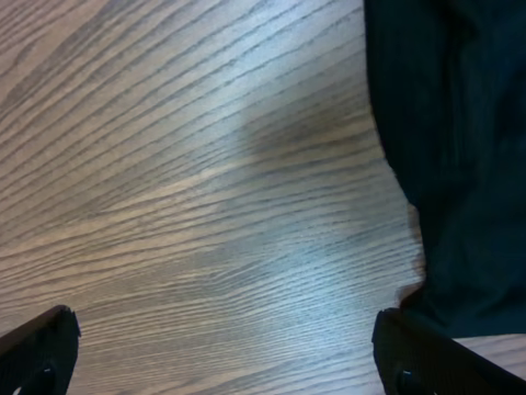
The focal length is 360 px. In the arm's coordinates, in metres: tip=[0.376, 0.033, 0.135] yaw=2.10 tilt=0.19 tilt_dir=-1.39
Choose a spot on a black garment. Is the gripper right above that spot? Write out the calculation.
Black garment: at (472, 59)
Spot straight below the gripper: (266, 172)
Offset right in the picture ≈ 0.090 m
Offset up in the picture ≈ 0.068 m
Picture right, in the arm's axes = (cos(yaw), sin(yaw)) = (cos(2.10), sin(2.10)) = (-0.505, 0.863)
Picture up, in the arm's axes = (-sin(yaw), cos(yaw)) = (-0.863, -0.505)
Move = offset right · picture right + offset up · picture up = 0.090 · (-0.505, 0.863) + 0.068 · (-0.863, -0.505) = (-0.104, 0.043) m
New position = tip + move = (0.376, 0.033) + (-0.104, 0.043) = (0.272, 0.076) m
Distance to move = √((-0.104)² + 0.043²) = 0.113 m
Lined up (within 0.02 m)? 0.113 ≥ 0.02, so no
